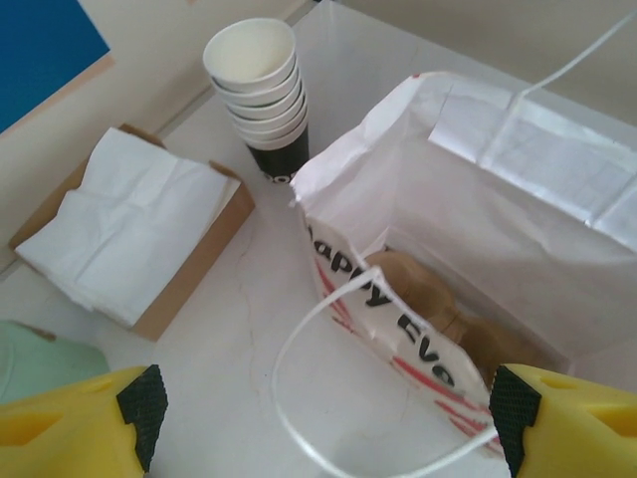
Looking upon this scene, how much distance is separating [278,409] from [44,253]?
330 mm

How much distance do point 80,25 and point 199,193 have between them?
231 millimetres

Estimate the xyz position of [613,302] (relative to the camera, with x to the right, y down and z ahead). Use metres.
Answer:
(0.200, 0.043, 0.263)

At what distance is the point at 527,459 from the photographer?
7.8 centimetres

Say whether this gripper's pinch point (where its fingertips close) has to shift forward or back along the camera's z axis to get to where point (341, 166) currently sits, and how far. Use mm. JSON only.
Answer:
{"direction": "forward", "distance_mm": 131}

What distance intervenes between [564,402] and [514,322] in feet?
1.129

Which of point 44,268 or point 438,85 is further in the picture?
point 44,268

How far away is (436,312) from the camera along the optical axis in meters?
0.406

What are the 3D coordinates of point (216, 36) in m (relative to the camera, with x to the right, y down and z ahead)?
(-0.098, -0.194, 0.373)

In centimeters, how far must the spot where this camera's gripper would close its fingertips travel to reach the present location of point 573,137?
20.3

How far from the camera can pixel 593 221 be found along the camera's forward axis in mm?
226

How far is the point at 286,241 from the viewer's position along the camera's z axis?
48.4 centimetres

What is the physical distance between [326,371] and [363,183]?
22.5 cm

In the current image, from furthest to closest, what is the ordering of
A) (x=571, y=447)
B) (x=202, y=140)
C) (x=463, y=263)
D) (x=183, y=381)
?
(x=202, y=140) > (x=183, y=381) > (x=463, y=263) > (x=571, y=447)

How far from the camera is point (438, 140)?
26.0 cm

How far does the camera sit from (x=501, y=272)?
0.331 m

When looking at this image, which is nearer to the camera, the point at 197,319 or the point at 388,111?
the point at 388,111

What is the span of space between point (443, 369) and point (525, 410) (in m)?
0.104

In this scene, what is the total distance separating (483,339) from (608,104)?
0.413 meters

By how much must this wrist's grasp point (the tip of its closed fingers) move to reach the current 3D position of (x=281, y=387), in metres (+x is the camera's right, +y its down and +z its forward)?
(-0.041, 0.122, 0.316)

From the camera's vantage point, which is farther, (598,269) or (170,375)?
(170,375)

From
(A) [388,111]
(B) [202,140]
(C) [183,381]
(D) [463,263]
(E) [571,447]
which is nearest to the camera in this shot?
(E) [571,447]

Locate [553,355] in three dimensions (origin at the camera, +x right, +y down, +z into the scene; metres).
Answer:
(0.222, 0.110, 0.367)

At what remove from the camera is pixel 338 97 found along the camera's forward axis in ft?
1.906

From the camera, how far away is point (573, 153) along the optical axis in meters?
0.216

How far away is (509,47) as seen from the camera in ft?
1.922

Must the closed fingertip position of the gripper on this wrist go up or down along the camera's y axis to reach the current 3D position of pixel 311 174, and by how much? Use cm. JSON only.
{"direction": "up", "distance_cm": 7.0}
